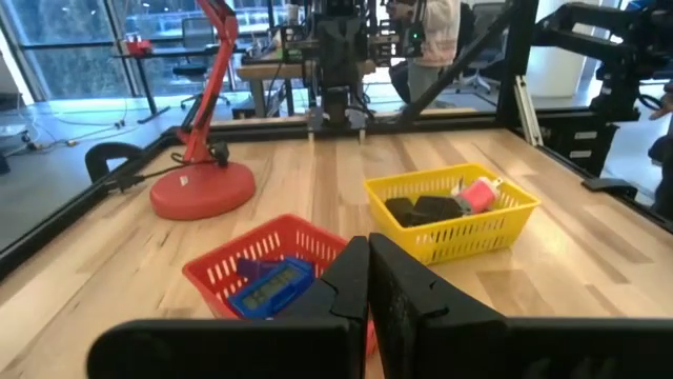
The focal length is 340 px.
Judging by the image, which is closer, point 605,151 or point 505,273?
point 505,273

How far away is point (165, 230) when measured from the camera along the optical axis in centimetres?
43.4

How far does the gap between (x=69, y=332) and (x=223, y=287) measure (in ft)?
0.459

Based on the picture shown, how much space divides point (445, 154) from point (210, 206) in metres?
0.408

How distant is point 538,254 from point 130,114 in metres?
5.281

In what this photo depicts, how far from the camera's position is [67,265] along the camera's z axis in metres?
0.375

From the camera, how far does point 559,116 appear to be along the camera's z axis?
28.42 inches

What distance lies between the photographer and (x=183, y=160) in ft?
1.566

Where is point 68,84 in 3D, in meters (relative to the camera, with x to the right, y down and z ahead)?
(-3.717, -1.490, 4.629)

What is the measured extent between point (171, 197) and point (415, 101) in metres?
0.508

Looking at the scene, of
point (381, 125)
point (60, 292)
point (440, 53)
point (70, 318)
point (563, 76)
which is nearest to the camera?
point (70, 318)

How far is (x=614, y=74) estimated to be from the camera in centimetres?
69.0

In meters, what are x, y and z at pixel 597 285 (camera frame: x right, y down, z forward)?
(0.239, 0.085, 0.311)

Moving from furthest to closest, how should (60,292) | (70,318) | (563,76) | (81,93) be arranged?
(81,93) → (563,76) → (60,292) → (70,318)

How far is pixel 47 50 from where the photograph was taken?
14.504 feet

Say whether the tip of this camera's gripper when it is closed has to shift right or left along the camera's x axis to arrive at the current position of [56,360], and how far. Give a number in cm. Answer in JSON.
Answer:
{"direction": "left", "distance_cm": 23.4}

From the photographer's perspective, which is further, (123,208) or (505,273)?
(123,208)

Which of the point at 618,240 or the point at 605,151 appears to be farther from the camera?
the point at 605,151

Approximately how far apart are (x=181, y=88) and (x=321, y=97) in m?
4.820

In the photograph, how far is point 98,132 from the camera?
3.965 m

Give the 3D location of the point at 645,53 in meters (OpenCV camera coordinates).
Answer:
(0.597, -0.273, 0.658)

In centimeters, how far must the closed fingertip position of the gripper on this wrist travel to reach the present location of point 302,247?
23.1

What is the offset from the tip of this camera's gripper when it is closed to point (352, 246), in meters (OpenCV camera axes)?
(-0.006, -0.004, -0.014)

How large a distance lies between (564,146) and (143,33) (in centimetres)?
514.5

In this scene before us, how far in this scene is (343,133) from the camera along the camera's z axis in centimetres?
73.6

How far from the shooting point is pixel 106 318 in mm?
305

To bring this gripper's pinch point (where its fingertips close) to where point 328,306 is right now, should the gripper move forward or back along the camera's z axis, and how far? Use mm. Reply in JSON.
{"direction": "back", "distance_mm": 48}
